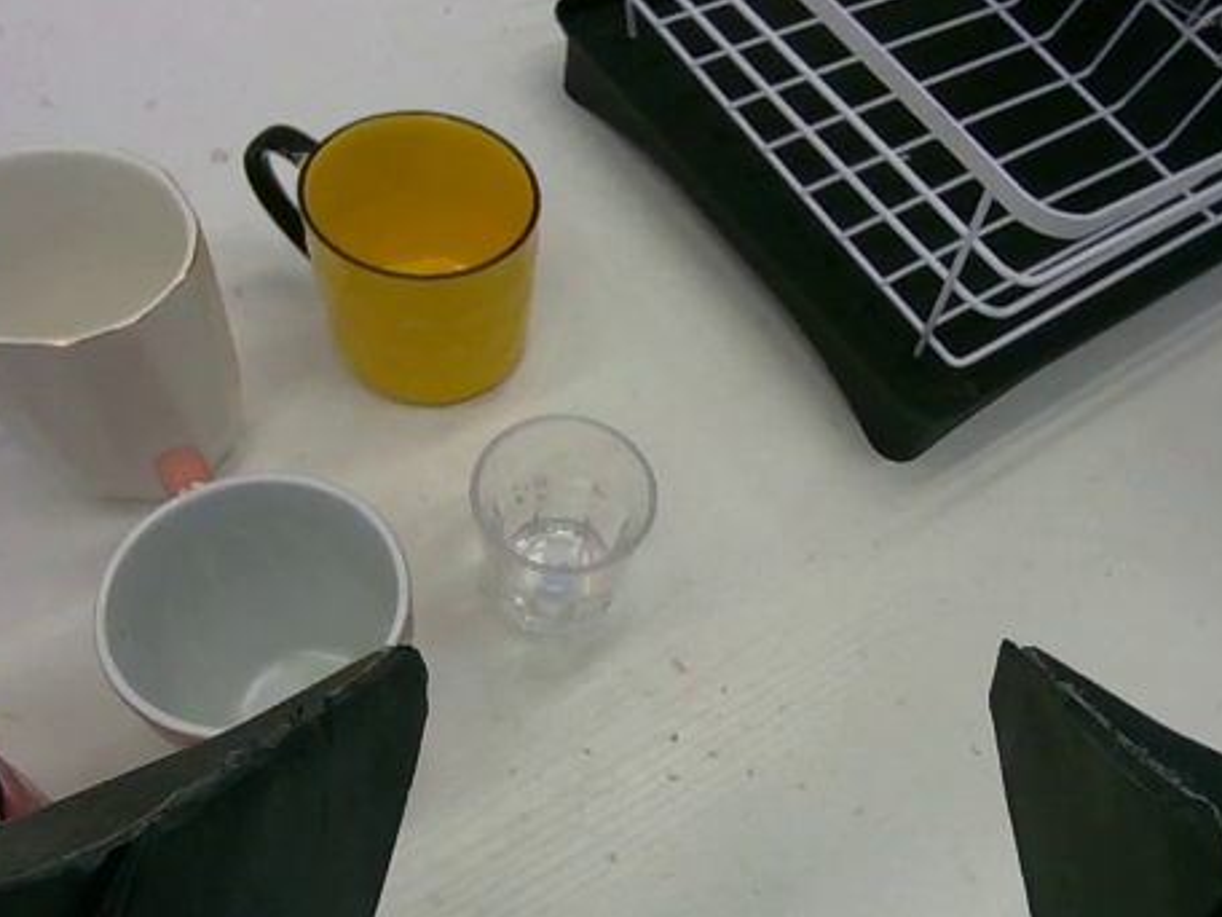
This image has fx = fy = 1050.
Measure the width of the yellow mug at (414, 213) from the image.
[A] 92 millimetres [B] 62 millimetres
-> [A] 92 millimetres
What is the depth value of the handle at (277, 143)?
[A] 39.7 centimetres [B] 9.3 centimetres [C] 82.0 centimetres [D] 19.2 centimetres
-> [A] 39.7 centimetres
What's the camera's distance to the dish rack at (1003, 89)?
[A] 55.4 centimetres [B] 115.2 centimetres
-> [A] 55.4 centimetres
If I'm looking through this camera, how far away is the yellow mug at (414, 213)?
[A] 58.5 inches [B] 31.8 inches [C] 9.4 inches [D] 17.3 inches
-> [D] 17.3 inches
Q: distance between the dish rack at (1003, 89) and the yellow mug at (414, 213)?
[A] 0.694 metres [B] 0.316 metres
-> [B] 0.316 metres
